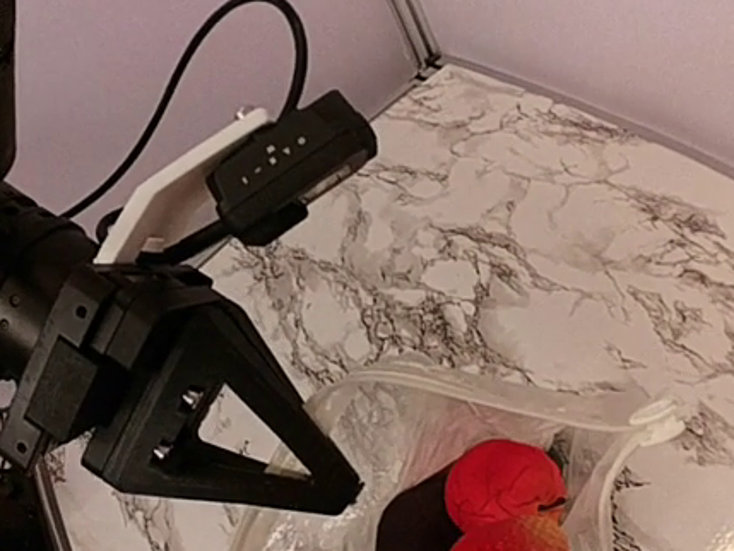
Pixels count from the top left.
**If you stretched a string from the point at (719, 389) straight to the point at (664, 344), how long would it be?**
Looks like 5.6 centimetres.

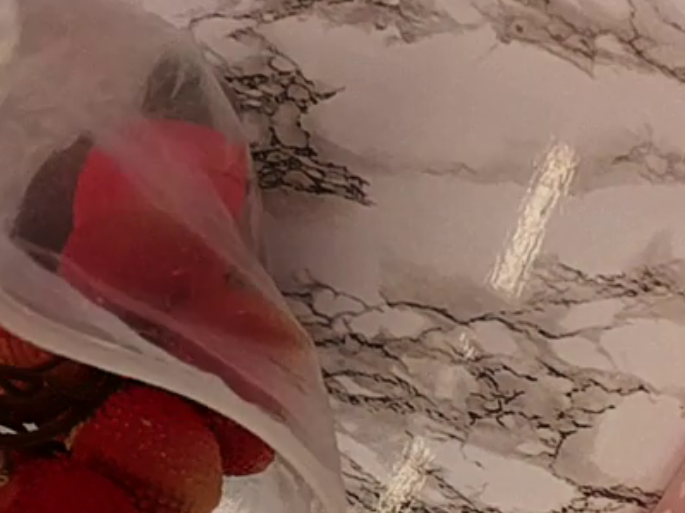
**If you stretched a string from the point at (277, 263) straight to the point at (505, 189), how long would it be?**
Looks like 11.0 centimetres.

